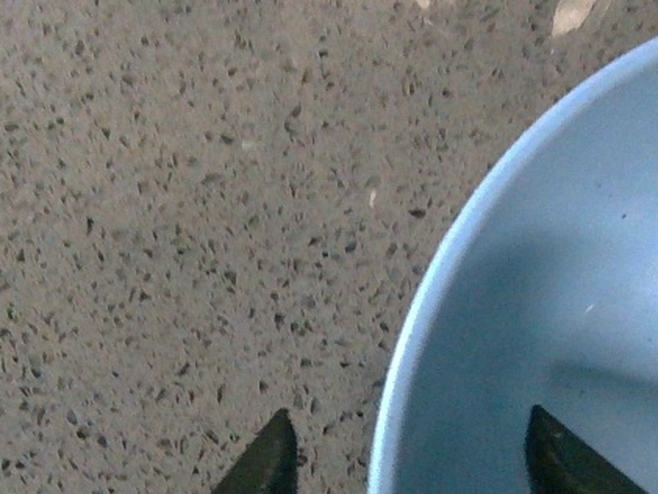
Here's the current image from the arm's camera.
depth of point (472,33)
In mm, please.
142 mm.
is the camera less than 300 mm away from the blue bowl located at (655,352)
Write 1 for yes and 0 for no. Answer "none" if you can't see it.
1
